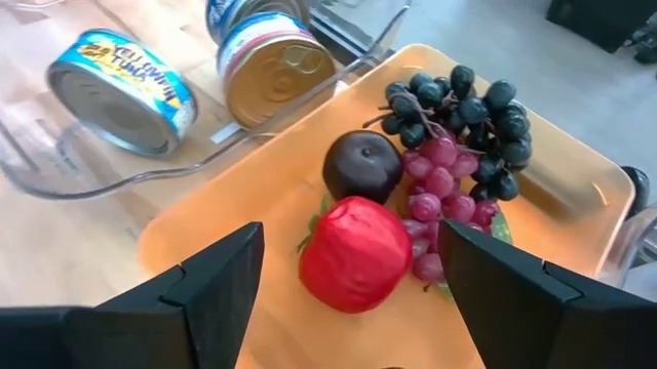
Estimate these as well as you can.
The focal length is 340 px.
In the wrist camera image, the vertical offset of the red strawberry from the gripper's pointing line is 0.043m down.
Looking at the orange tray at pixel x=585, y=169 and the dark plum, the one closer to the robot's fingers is the dark plum.
